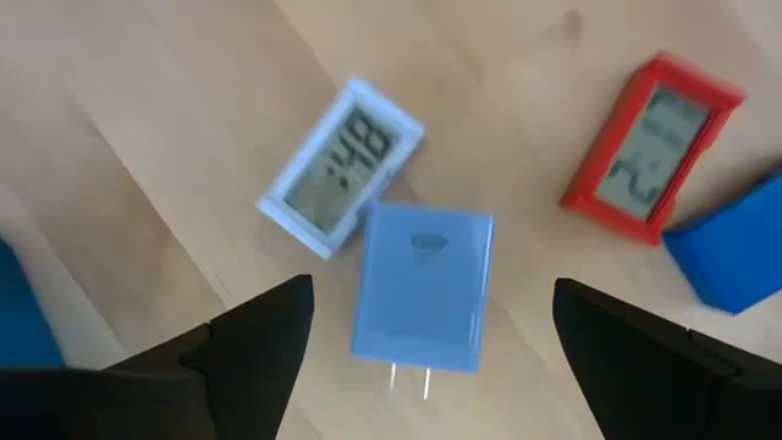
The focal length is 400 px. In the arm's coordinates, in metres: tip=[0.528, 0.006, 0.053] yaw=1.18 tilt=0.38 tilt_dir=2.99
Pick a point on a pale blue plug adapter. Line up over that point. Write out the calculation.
Pale blue plug adapter: pixel (420, 285)
Where the gripper would land: (431, 281)
Offset right in the picture ≈ -0.004 m
Offset up in the picture ≈ -0.002 m
Picture right, in the arm's axes = (cos(yaw), sin(yaw)) = (cos(1.18), sin(1.18)) = (0.381, 0.925)
Picture up, in the arm's axes = (-sin(yaw), cos(yaw)) = (-0.925, 0.381)
Move = offset right × picture right + offset up × picture up = -0.004 × (0.381, 0.925) + (-0.002) × (-0.925, 0.381) = (0.000, -0.004) m
New position = tip + move = (0.528, 0.006) + (0.000, -0.004) = (0.528, 0.002) m
Length of the move = √(0.000² + (-0.004)²) = 0.004 m
Already lined up (within 0.02 m)? 0.004 < 0.02, so yes
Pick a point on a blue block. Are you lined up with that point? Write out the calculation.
Blue block: pixel (730, 245)
Where the gripper would land: (431, 281)
Offset right in the picture ≈ 0.107 m
Offset up in the picture ≈ 0.013 m
Picture right, in the arm's axes = (cos(yaw), sin(yaw)) = (cos(1.18), sin(1.18)) = (0.381, 0.925)
Picture up, in the arm's axes = (-sin(yaw), cos(yaw)) = (-0.925, 0.381)
Move = offset right × picture right + offset up × picture up = 0.107 × (0.381, 0.925) + 0.013 × (-0.925, 0.381) = (0.029, 0.104) m
New position = tip + move = (0.528, 0.006) + (0.029, 0.104) = (0.557, 0.110) m
Length of the move = √(0.029² + 0.104²) = 0.108 m
Lined up (within 0.02 m)? 0.108 ≥ 0.02, so no
